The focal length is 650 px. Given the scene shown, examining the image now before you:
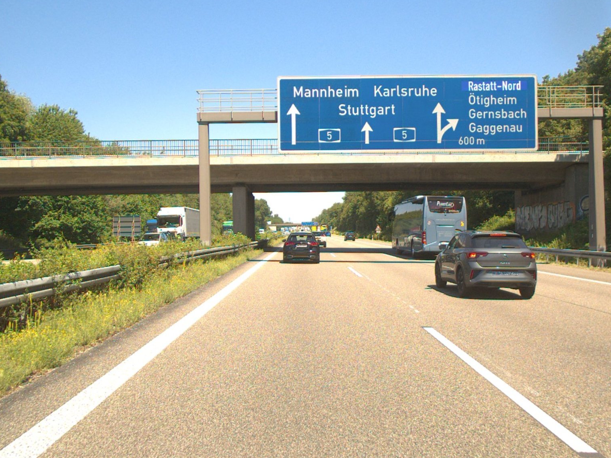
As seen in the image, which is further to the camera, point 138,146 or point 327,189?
point 327,189

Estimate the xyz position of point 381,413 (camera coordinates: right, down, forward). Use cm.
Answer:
(65, 150, 553)

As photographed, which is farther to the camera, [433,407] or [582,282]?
[582,282]

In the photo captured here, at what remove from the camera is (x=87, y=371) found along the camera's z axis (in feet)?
23.5

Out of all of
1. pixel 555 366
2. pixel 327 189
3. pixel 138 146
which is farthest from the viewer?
pixel 327 189

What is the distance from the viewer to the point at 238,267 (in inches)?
1041

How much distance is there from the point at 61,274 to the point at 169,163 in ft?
117

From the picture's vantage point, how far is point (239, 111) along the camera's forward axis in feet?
103

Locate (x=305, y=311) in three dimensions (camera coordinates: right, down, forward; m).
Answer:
(0.01, 1.51, 12.47)

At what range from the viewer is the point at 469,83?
102 ft

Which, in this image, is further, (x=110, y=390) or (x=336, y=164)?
(x=336, y=164)

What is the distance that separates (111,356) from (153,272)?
8.49m

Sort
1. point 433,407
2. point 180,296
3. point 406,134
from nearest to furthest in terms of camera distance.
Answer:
point 433,407
point 180,296
point 406,134

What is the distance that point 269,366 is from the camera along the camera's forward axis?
24.3 feet

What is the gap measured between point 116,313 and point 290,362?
3712mm

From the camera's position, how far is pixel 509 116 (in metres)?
31.3

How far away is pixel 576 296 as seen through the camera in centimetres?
1559

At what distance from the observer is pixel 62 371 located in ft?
23.3

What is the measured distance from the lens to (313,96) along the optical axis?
1233 inches

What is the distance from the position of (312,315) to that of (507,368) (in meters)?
5.03

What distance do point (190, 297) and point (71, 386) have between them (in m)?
8.63

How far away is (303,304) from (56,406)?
8269 mm

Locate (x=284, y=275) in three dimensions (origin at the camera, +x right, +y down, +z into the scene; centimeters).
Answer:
(-73, 154, 2266)
